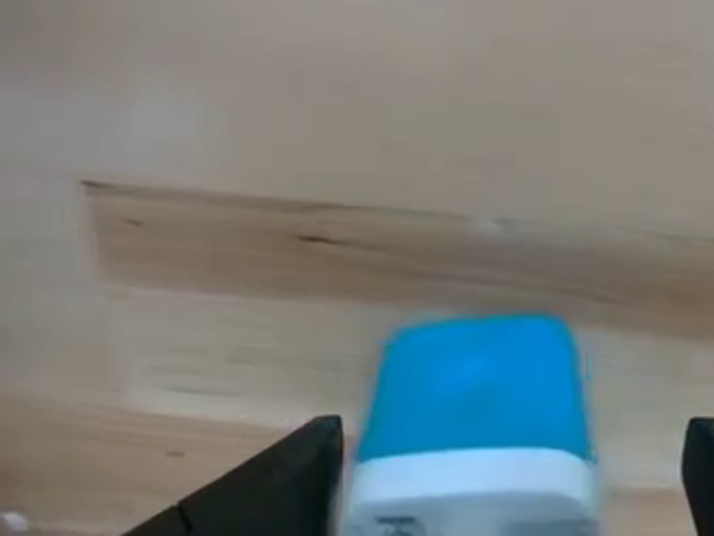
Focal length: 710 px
1. Quick one: depth of the small blue-and-white plug-in charger? Measure in millimetres. Return JSON.
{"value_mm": 80}
2. Which way is the small blue-and-white plug-in charger from the fingertips, left or right, and how far? Measure in millimetres. Return JSON. Use signs: + is right.
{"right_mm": -8}
